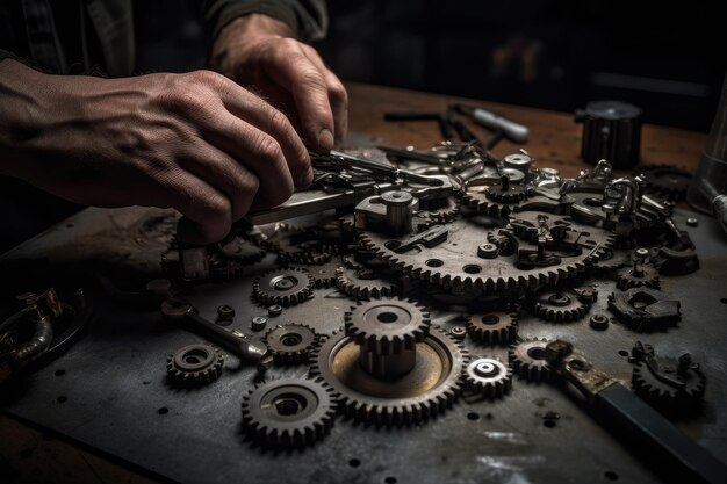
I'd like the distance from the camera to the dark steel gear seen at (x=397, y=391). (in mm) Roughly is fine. 609
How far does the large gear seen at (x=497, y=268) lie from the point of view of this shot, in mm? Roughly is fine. 677
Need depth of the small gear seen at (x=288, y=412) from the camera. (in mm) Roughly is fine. 607
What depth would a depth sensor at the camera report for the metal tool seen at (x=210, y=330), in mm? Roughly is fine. 669
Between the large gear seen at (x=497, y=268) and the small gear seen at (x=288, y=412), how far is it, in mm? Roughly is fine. 167
